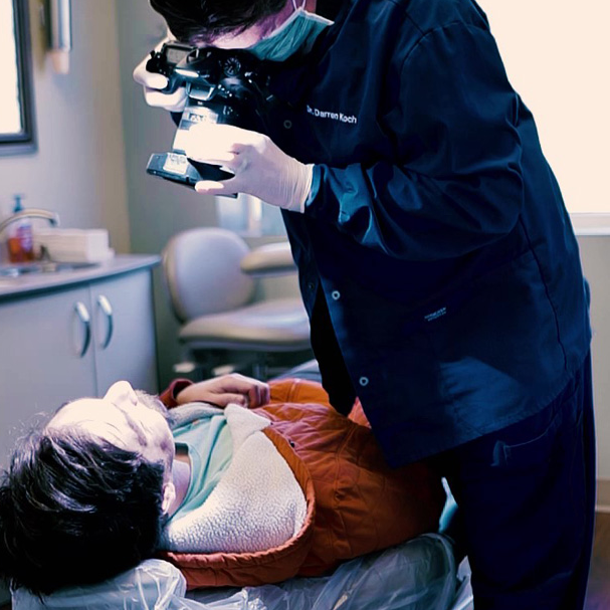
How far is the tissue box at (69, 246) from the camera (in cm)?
324.2
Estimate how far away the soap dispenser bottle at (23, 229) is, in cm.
329.5
